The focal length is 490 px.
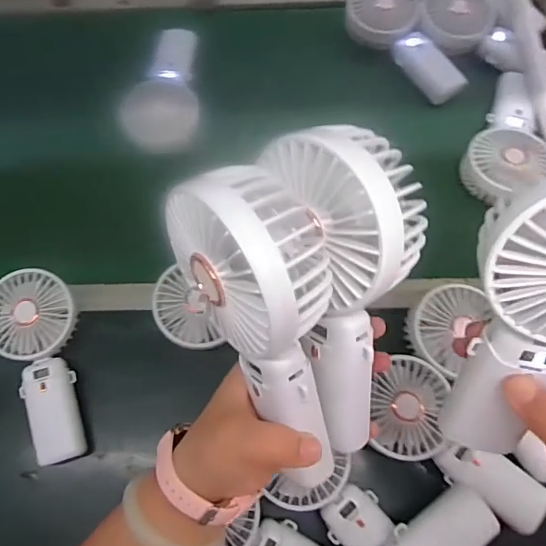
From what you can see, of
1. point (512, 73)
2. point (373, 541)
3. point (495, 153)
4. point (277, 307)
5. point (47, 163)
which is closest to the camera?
point (277, 307)

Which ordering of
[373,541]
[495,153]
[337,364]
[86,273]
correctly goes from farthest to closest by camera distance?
[86,273]
[495,153]
[373,541]
[337,364]

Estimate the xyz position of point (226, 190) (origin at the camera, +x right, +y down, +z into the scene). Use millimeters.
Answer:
(-20, -34, 202)

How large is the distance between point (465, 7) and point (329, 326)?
549 mm

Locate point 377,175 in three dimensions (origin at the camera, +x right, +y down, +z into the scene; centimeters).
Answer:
(4.2, -4.1, 20.9)

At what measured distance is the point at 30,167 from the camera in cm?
86.3

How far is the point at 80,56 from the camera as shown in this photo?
37.59 inches

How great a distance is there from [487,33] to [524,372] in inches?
20.25

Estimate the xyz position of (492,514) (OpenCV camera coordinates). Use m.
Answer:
(0.177, 0.198, 0.422)

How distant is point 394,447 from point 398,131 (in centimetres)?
38.4

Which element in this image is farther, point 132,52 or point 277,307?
point 132,52

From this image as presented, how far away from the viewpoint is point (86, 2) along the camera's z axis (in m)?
0.649

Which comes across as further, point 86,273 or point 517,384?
point 86,273

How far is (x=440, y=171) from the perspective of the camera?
598 millimetres

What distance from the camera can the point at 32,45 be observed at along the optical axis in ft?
2.850

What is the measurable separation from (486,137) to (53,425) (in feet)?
1.775

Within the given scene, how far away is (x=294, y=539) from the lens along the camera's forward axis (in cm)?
41.7

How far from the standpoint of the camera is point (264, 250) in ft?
0.633

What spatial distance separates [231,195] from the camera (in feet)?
0.653

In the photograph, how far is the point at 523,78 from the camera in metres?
0.610

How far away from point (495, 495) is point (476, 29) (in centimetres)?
52.9

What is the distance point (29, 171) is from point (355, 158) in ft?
2.707
